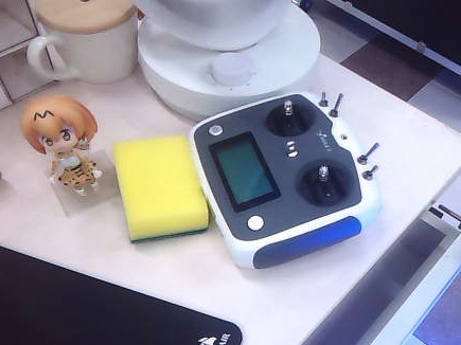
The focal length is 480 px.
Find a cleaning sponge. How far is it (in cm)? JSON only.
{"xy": [165, 204], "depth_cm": 42.9}
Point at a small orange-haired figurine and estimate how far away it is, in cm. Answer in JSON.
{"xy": [59, 126], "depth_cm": 40.0}
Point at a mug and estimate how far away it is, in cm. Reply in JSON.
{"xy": [96, 57], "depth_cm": 52.5}
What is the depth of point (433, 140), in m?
0.55
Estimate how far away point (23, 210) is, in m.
0.45
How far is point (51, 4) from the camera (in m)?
0.50
